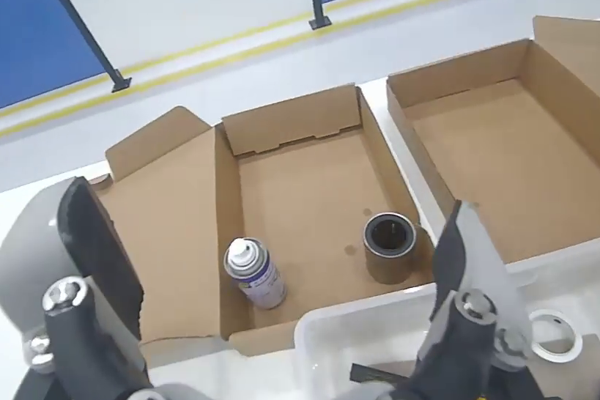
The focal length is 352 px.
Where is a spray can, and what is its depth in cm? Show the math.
Pixel: (254, 277)
Edge pixels: (237, 286), (273, 260)
Apparent size = √((273 - 237)² + (286 - 260)²) = 44 px
Real size ≈ 4.3 cm
Distance from the camera = focal length × real size / apparent size = 352 × 4.3 / 44 = 34.4 cm
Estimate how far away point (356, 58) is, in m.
1.99
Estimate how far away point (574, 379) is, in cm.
29.2
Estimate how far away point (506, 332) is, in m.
0.08
